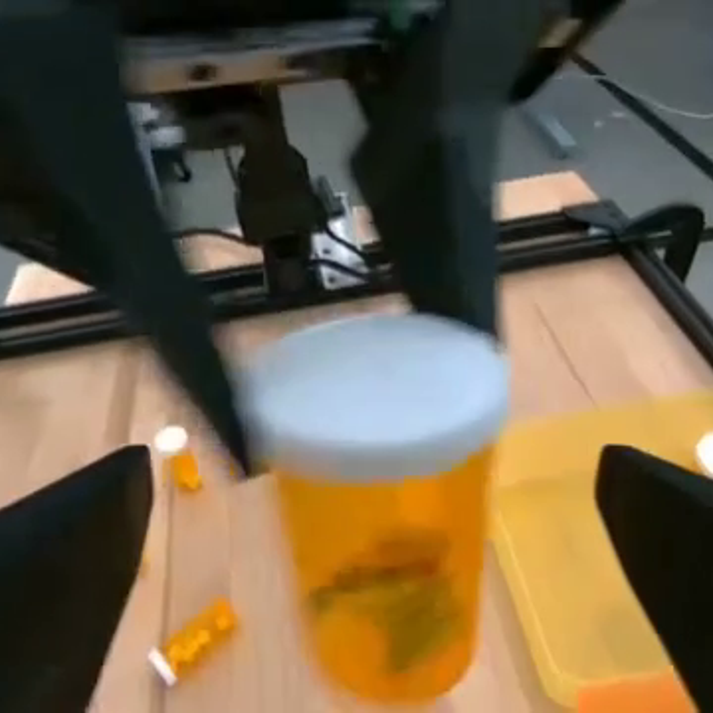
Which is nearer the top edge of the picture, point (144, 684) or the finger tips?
The finger tips.
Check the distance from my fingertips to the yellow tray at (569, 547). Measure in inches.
16.5 inches.
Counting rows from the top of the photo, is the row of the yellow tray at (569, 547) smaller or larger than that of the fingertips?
Larger.
